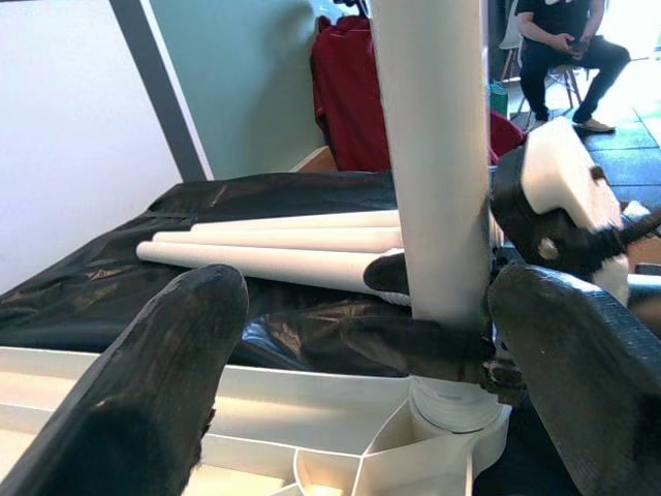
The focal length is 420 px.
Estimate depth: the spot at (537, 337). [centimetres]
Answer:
8.2 cm
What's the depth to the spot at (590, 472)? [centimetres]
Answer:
7.0 cm
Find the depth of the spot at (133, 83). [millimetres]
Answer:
824 mm
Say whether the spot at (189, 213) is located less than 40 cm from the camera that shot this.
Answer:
no
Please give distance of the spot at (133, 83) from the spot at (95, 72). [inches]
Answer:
3.2 in
